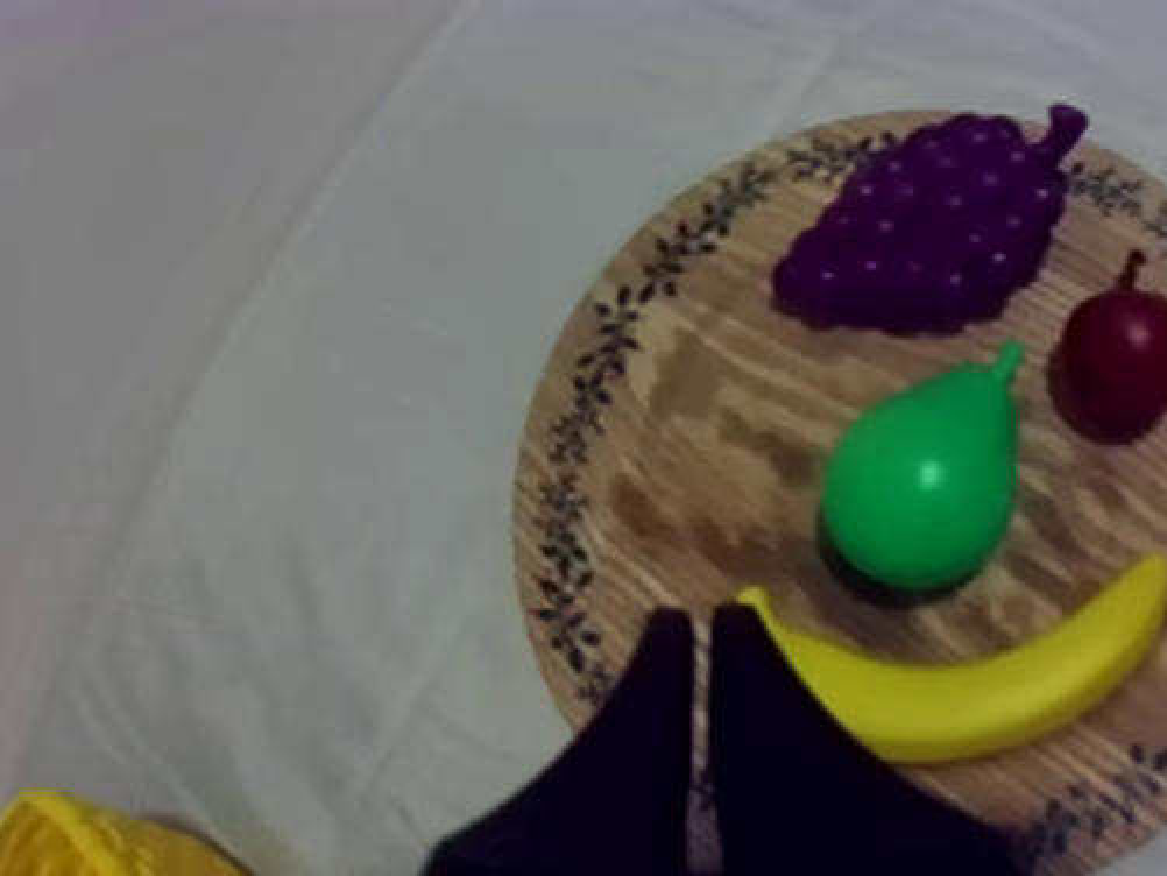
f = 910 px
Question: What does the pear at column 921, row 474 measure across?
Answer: 6.3 centimetres

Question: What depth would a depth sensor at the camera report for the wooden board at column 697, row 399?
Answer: 37.5 centimetres

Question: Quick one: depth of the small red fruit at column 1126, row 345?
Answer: 28.7 centimetres

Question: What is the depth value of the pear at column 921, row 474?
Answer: 28.0 centimetres

